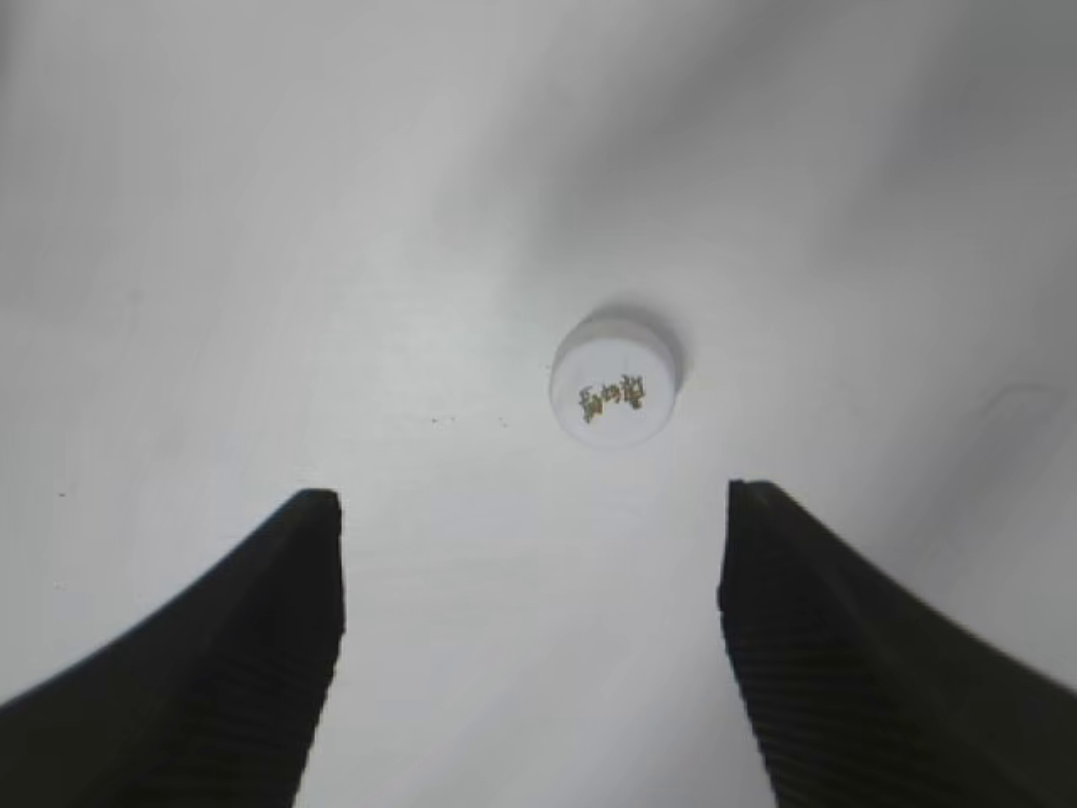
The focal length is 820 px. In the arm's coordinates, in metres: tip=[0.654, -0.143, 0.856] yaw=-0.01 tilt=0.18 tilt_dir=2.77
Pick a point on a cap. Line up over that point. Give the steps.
Cap: at (613, 389)
Where the gripper would land: (571, 407)
Offset right in the image: about 0.008 m
Offset up in the image: about 0.005 m
Image right, in the arm's axes = (cos(yaw), sin(yaw)) = (cos(-0.01), sin(-0.01)) = (1.000, -0.010)
Image up, in the arm's axes = (-sin(yaw), cos(yaw)) = (0.010, 1.000)
Move = offset right * image right + offset up * image up = 0.008 * (1.000, -0.010) + 0.005 * (0.010, 1.000) = (0.008, 0.005) m
New position = tip + move = (0.654, -0.143) + (0.008, 0.005) = (0.662, -0.138) m
Distance to move = sqrt(0.008^2 + 0.005^2) = 0.009 m
Lined up to begin with (within 0.02 m)? 0.009 < 0.02, so yes
